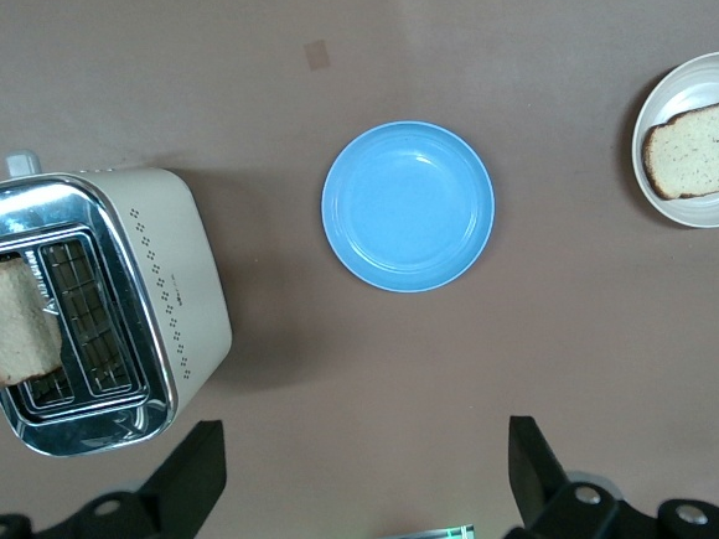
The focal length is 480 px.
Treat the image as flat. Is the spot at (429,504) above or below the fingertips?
Below
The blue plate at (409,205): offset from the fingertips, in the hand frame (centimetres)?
2.0 centimeters right, 7.6 centimeters up, 41.4 centimeters forward
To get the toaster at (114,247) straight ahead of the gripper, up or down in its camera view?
Up
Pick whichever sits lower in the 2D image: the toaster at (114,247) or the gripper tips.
The gripper tips
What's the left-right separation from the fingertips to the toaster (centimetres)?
22.7 centimeters left
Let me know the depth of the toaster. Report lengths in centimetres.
About 39.6 centimeters
